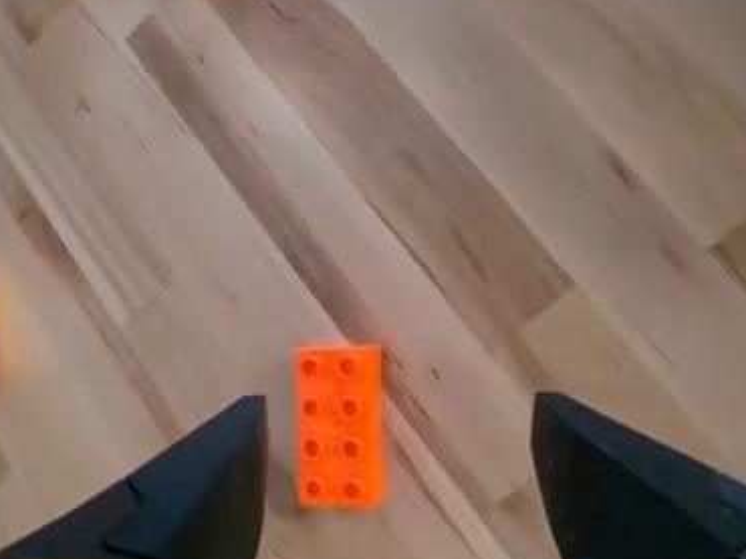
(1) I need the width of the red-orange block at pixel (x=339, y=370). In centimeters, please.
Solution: approx. 3.4 cm
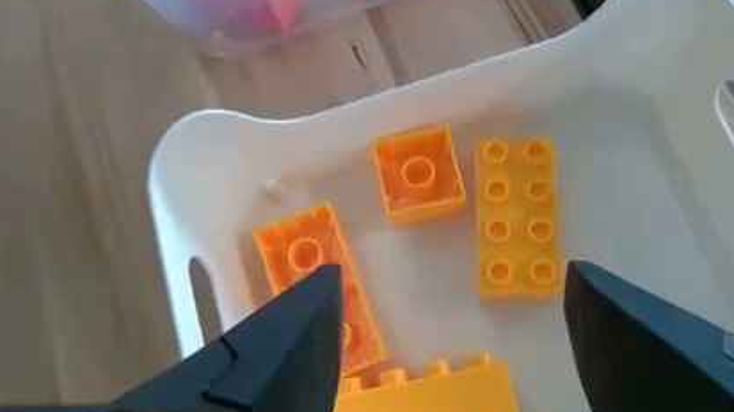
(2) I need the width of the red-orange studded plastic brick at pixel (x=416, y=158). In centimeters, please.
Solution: approx. 3.3 cm
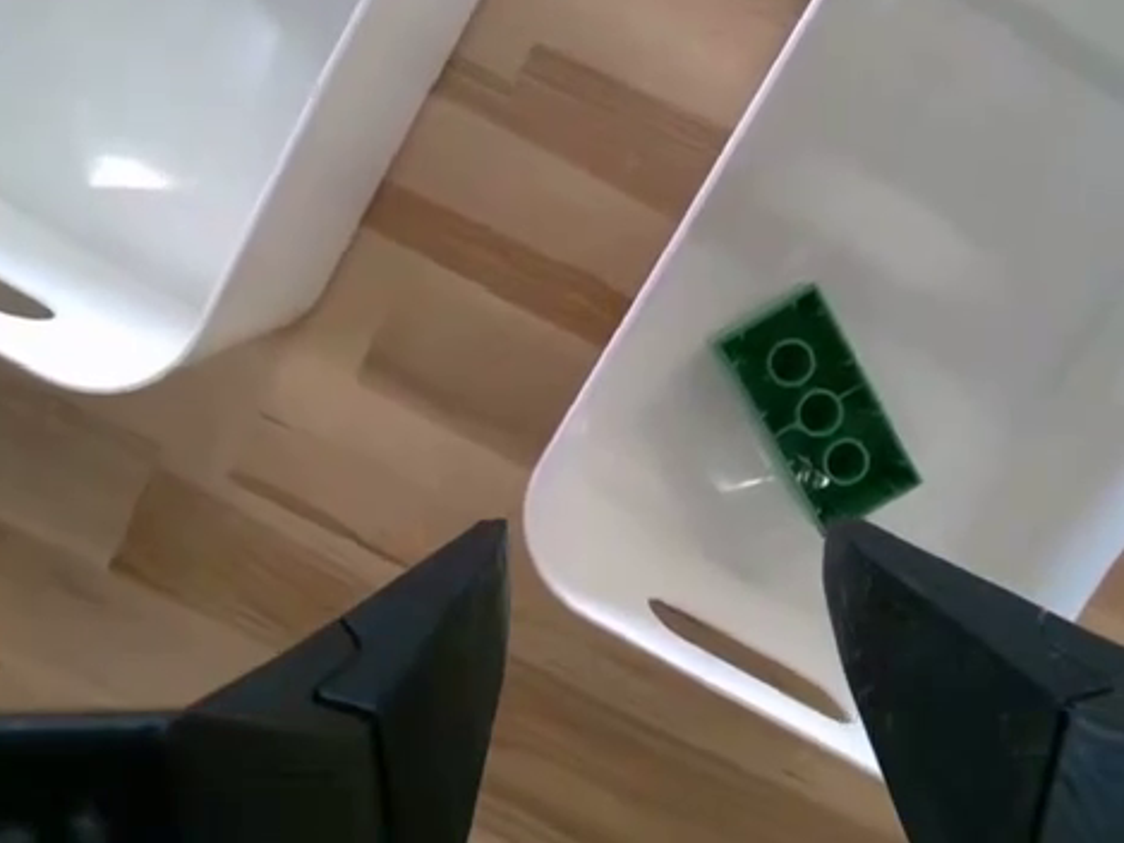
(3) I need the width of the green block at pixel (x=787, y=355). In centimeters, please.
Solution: approx. 3.1 cm
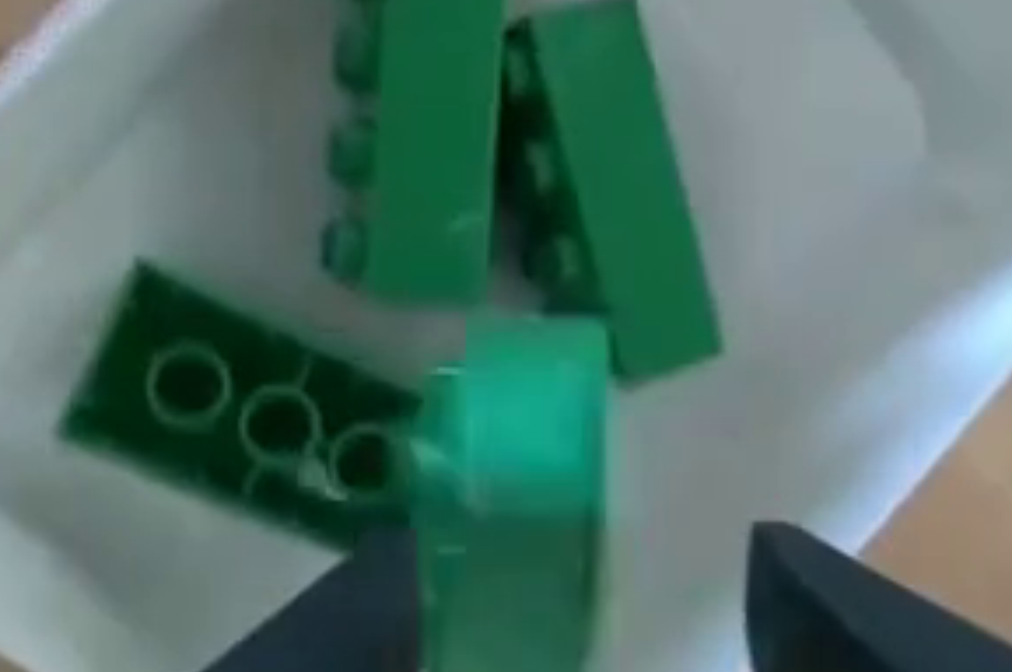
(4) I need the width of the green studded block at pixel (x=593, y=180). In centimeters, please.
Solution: approx. 2.9 cm
